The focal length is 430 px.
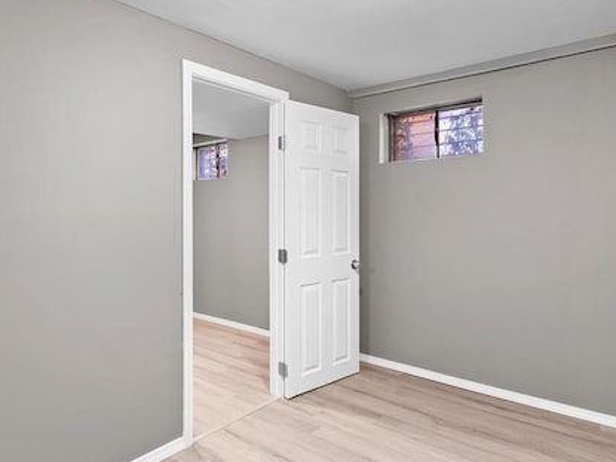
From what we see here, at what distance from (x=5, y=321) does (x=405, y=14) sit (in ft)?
8.16

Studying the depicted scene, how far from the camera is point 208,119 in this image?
3.92 meters

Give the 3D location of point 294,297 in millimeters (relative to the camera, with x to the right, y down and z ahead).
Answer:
(-100, 487, 3210)

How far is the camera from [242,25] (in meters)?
2.50

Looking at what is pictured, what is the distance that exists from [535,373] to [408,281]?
3.64 ft

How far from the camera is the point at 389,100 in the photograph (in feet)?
12.3

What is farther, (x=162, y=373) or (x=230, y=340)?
(x=230, y=340)

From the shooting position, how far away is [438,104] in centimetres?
351

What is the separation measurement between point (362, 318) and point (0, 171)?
9.94 feet

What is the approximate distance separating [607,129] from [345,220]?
1907 millimetres

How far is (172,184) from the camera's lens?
2.48m

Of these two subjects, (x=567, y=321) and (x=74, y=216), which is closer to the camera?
(x=74, y=216)

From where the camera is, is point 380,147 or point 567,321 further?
point 380,147

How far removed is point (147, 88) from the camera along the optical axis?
91.8 inches

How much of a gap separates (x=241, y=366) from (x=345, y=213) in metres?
1.63

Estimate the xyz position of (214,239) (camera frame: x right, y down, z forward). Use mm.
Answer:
(-1164, 102, 5364)

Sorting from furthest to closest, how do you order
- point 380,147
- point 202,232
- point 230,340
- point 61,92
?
point 202,232 > point 230,340 > point 380,147 > point 61,92

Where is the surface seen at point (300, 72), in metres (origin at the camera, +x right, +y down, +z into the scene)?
(-0.06, -1.26, 3.35)

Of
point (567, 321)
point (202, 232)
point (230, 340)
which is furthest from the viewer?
point (202, 232)

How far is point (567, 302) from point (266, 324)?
2945 millimetres

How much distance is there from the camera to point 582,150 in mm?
2879

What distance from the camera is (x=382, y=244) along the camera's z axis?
3.86m

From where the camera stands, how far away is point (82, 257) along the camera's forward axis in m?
2.10
